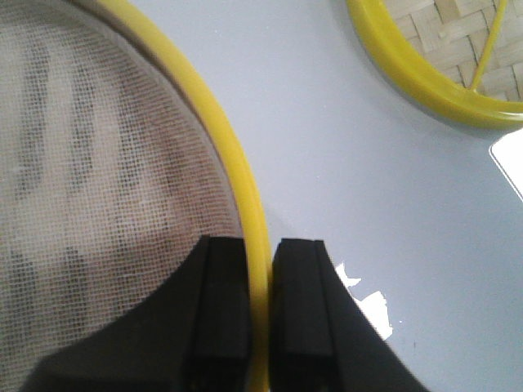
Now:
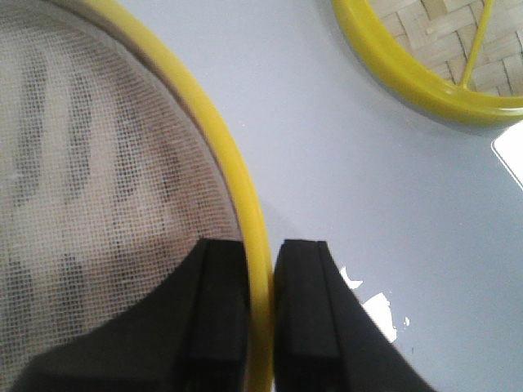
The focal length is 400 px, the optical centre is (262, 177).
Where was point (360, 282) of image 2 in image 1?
[359, 280]
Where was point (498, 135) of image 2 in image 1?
[500, 139]
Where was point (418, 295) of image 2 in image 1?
[417, 293]
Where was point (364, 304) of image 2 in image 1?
[360, 301]
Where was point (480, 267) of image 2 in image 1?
[478, 269]
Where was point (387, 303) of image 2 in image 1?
[384, 301]
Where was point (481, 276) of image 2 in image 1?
[479, 277]
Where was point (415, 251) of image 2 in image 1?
[416, 251]
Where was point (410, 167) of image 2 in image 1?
[415, 167]
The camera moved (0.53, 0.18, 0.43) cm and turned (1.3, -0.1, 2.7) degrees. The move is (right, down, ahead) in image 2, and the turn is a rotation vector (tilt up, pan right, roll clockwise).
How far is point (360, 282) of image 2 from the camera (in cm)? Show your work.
Match in image 1: (359, 280)
Lens distortion: small
Without the rotation = (359, 280) rotated by (-1.3, 0.1, -2.7) degrees = (365, 285)
Parallax in x = 365 - 360 = 5 px, too small to triangulate
Estimated depth ≈ 24.6 cm
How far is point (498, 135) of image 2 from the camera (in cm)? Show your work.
Match in image 1: (500, 139)
Lens distortion: small
Without the rotation = (500, 139) rotated by (-1.3, 0.1, -2.7) degrees = (499, 137)
Parallax in y = 137 - 135 = 2 px, too small to triangulate
Estimated depth ≈ 29.3 cm
